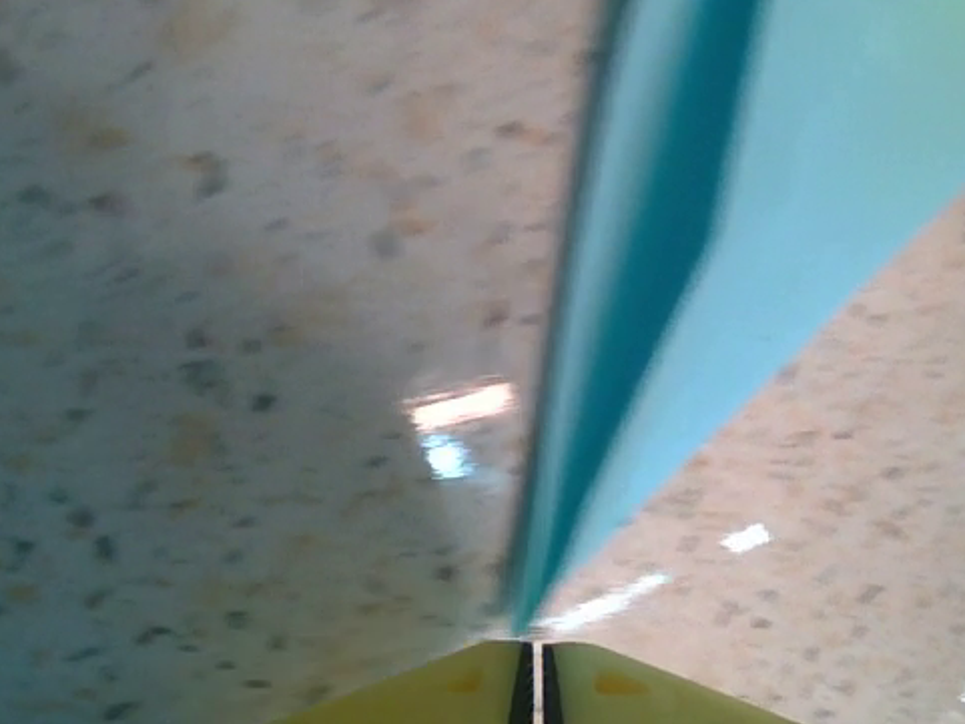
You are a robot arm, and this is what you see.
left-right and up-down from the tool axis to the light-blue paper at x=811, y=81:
right by 3 centimeters / up by 6 centimeters
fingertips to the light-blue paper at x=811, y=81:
8 centimeters
